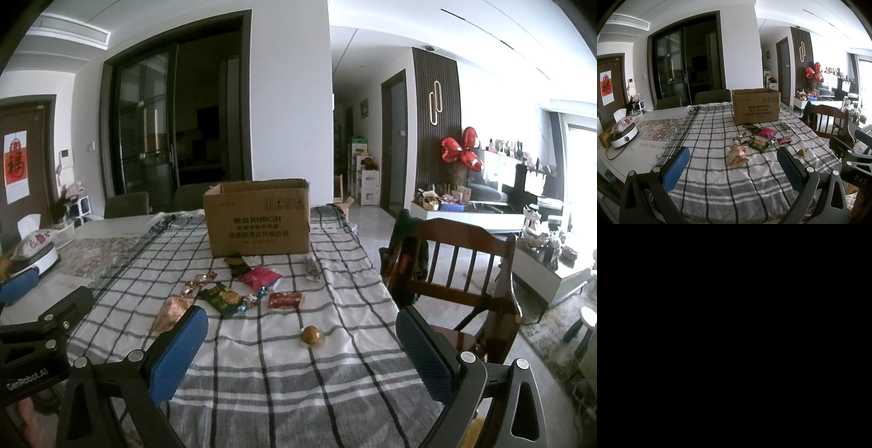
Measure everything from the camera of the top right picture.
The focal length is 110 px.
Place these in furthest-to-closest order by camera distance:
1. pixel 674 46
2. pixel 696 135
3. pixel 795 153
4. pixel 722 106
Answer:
pixel 674 46 → pixel 722 106 → pixel 696 135 → pixel 795 153

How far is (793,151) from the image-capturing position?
301mm

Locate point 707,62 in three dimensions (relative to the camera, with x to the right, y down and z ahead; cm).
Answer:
(-44.9, -96.0, 164.1)

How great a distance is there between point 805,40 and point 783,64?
4.140 feet

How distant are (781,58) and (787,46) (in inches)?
24.60

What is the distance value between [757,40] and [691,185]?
5.964ft

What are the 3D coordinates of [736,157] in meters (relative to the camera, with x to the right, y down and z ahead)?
(0.008, 0.114, 0.286)

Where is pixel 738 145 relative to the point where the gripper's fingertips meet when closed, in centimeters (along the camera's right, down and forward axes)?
(2.0, 6.7, 24.4)

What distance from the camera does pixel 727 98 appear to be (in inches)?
38.02

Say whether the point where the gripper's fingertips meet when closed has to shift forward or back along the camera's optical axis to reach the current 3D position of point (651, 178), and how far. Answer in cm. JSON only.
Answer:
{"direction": "back", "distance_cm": 7.9}

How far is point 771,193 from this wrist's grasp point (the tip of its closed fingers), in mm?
173

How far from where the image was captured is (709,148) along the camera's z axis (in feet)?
1.193

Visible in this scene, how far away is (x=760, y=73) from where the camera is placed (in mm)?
1522

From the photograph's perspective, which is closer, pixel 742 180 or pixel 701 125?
pixel 742 180

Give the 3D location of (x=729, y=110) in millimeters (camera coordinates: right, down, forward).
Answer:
(-22, -44, 724)

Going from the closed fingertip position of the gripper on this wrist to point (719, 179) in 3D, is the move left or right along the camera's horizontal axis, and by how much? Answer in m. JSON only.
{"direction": "left", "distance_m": 0.036}

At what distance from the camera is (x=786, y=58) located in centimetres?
261.2

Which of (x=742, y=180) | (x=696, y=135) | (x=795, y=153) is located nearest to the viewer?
(x=742, y=180)

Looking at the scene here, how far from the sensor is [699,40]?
1455 millimetres

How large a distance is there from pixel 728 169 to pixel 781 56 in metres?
3.784

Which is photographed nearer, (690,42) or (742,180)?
(742,180)

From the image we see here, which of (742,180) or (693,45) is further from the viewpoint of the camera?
(693,45)

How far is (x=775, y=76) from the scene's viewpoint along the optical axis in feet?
11.617

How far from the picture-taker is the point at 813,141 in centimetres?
32.1

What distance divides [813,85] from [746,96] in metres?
2.699

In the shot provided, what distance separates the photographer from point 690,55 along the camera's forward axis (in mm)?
1528

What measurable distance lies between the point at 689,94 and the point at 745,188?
183.8cm
